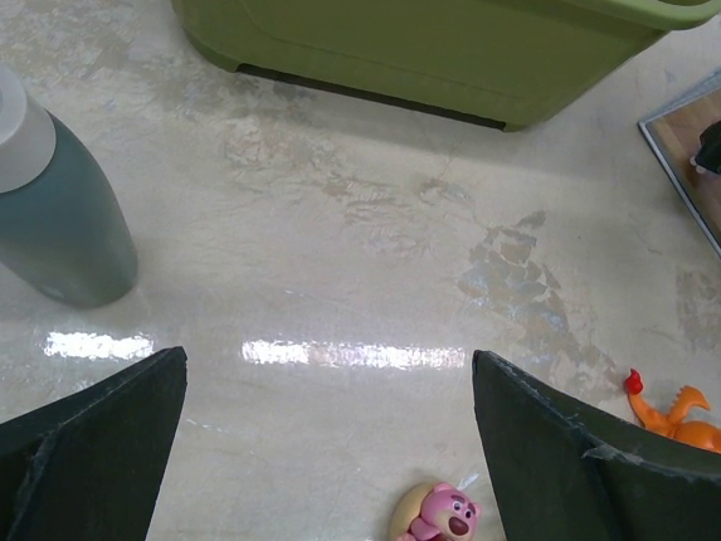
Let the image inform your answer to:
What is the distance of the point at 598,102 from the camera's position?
49.9 centimetres

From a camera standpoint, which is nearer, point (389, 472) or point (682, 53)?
point (389, 472)

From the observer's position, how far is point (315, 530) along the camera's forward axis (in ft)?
1.007

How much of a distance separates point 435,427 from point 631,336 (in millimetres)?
204

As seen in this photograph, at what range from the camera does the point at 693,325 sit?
1.481 feet

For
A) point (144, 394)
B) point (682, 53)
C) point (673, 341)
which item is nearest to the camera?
point (144, 394)

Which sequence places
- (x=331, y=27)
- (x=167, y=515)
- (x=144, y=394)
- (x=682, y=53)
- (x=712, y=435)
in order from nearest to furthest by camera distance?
(x=144, y=394) → (x=167, y=515) → (x=331, y=27) → (x=712, y=435) → (x=682, y=53)

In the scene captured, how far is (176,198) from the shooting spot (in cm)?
34.2

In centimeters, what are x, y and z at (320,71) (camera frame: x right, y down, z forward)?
(-3.1, -15.1, 37.2)

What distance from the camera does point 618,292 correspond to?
1.431 feet

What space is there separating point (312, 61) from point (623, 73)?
1.174 ft

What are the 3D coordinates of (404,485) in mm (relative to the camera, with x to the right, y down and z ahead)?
(30, 147, 332)

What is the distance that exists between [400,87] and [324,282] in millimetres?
166

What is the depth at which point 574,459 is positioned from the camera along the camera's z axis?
81mm

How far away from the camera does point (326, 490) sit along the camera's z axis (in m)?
0.316

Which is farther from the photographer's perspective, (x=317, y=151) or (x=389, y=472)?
(x=317, y=151)

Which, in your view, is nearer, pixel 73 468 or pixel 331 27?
pixel 73 468

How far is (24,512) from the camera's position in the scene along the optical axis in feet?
0.242

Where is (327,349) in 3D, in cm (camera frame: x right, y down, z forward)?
(-2.3, 5.5, 34.4)

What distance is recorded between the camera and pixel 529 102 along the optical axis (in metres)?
0.396

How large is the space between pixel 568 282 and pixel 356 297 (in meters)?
0.191

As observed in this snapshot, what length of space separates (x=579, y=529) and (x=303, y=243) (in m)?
0.299

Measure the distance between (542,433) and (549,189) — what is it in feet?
1.286
